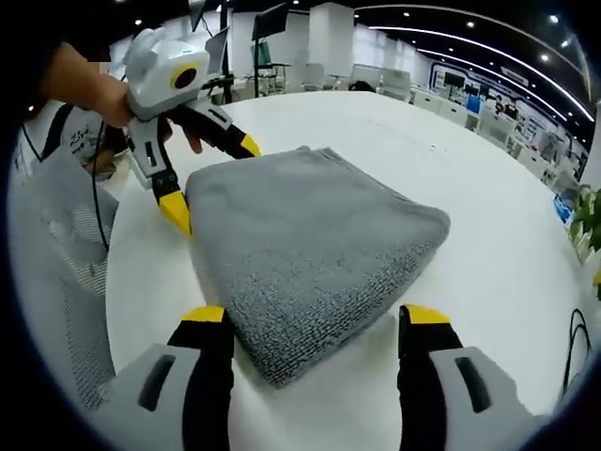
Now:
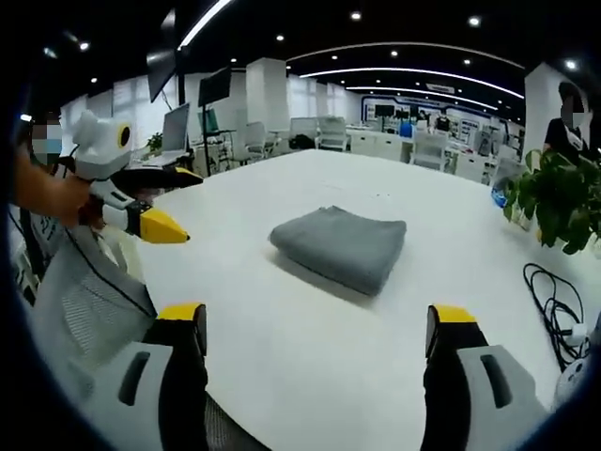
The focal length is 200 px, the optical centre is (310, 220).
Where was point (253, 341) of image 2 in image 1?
[172, 299]
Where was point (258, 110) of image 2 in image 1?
[320, 52]
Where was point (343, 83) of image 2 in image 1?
[414, 43]
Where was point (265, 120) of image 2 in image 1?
[325, 63]
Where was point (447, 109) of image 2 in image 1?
[517, 100]
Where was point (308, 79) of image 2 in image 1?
[377, 32]
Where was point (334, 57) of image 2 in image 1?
[406, 14]
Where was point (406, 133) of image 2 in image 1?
[473, 108]
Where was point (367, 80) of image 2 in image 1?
[439, 46]
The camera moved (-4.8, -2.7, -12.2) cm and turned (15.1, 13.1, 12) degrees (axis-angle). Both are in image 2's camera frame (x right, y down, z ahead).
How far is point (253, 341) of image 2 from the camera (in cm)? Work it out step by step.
Same point in image 1: (172, 299)
Lens distortion: too large to triangulate
Depth ≈ 19.5 cm
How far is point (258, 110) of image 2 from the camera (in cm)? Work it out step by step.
Same point in image 1: (320, 52)
Lens distortion: too large to triangulate
Depth ≈ 390.8 cm
